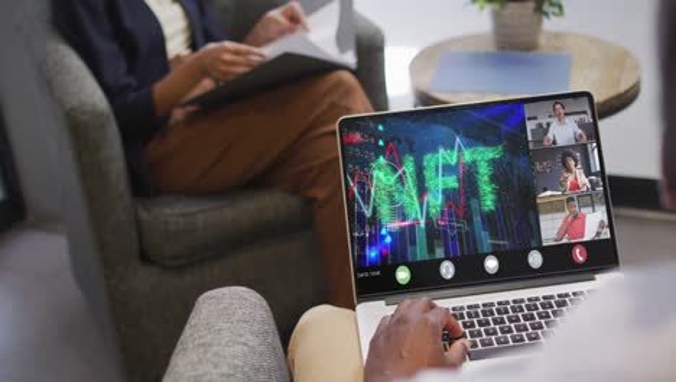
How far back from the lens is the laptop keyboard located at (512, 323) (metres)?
1.65
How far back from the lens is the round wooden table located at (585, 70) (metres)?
2.41
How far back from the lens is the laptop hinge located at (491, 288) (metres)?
1.71
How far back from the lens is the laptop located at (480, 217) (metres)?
1.72
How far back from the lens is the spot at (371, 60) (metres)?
2.54
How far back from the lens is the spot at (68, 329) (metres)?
2.65
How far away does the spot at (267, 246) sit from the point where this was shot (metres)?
2.42
